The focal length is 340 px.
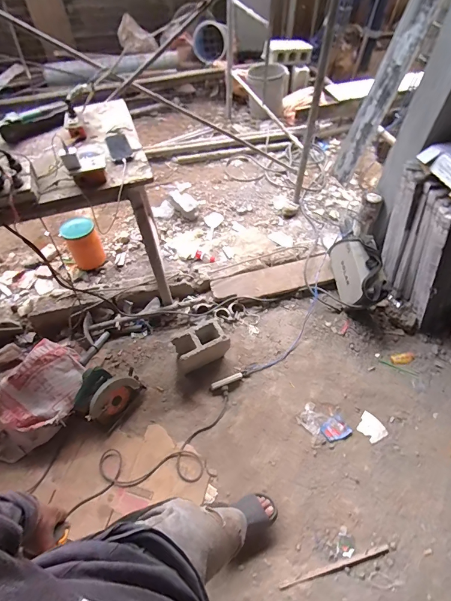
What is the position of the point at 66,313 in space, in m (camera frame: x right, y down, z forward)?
(-0.804, 0.068, 1.725)

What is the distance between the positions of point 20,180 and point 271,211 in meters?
1.526

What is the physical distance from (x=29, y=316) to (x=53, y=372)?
0.484 m

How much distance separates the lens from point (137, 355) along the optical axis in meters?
1.658

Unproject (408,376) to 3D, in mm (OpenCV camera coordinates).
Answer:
(851, 353, 1585)

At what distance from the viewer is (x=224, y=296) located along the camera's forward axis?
70.90 inches

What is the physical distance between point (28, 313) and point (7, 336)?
153 millimetres

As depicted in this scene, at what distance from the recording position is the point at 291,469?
4.442 ft

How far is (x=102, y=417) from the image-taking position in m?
1.411

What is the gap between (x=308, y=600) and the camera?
1.128 m

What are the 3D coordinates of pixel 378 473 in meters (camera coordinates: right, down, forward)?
(0.607, 0.685, 1.348)

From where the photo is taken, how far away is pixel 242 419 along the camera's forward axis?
146.4cm

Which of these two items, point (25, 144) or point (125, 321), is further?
point (125, 321)

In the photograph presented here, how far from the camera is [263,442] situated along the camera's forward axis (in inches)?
55.60

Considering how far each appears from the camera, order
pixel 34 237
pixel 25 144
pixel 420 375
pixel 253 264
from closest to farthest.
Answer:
pixel 25 144, pixel 420 375, pixel 253 264, pixel 34 237

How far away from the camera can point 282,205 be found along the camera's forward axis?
2.263 metres

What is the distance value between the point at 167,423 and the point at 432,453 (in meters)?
1.088

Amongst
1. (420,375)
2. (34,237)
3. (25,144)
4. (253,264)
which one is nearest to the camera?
(25,144)

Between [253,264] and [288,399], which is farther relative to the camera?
[253,264]

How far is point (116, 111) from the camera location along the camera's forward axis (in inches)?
57.51

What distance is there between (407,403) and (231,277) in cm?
102.4

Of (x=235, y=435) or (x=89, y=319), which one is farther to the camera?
(x=89, y=319)

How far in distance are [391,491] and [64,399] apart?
1335mm
